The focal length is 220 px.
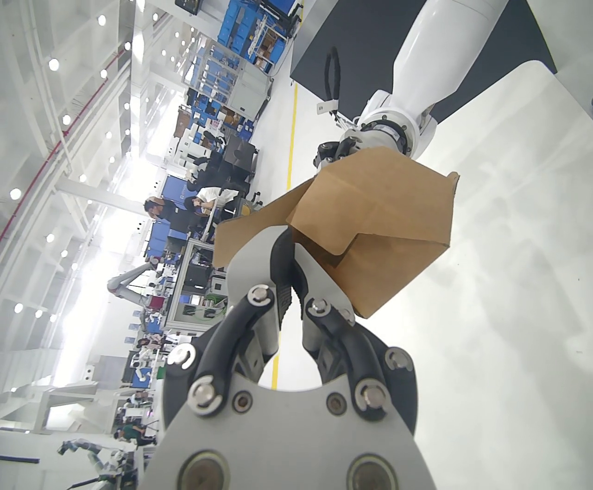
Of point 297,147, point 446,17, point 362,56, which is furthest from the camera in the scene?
point 297,147

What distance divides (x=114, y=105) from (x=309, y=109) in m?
5.891

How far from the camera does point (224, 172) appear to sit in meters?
4.207

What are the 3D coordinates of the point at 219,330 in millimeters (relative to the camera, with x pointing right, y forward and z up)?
(-24, 76, -28)

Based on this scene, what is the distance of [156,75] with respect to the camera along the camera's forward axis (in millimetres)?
5831

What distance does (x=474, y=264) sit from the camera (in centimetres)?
38.0

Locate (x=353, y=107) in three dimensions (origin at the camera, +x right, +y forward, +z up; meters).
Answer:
(0.305, 1.037, 0.669)

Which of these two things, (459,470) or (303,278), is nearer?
(303,278)

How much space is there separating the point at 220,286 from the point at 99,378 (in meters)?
4.468

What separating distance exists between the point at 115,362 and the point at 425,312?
6781 mm

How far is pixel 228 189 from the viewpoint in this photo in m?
3.617

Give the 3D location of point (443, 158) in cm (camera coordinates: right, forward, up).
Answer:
(34.3, 48.0, 20.0)

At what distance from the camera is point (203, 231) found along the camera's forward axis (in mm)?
3260

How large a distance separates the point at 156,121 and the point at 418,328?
8.106 m

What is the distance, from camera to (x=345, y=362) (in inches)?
2.72

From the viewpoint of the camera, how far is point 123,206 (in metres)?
5.457

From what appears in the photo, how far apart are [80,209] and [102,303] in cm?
245.1

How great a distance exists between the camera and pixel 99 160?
575.6 cm

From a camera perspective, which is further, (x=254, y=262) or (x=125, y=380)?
(x=125, y=380)

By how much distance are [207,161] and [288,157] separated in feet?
5.822

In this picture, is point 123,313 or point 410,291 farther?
point 123,313

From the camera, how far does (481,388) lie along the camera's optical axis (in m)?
0.322

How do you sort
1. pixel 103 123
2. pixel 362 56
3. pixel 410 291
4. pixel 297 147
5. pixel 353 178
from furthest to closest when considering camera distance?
pixel 103 123 → pixel 297 147 → pixel 362 56 → pixel 410 291 → pixel 353 178
